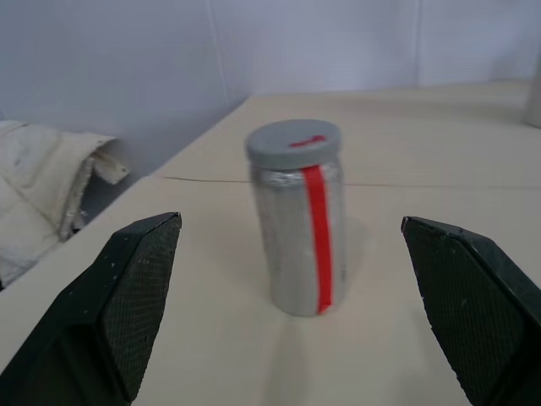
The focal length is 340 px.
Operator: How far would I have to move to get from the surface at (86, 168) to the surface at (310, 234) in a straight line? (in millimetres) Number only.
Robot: 742
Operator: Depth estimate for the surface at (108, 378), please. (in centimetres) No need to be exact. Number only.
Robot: 6
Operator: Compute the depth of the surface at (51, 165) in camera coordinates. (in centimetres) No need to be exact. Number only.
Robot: 72
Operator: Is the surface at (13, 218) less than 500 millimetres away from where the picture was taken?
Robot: No
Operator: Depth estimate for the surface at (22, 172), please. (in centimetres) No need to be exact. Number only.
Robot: 70
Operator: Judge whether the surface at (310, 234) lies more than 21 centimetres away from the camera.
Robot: No
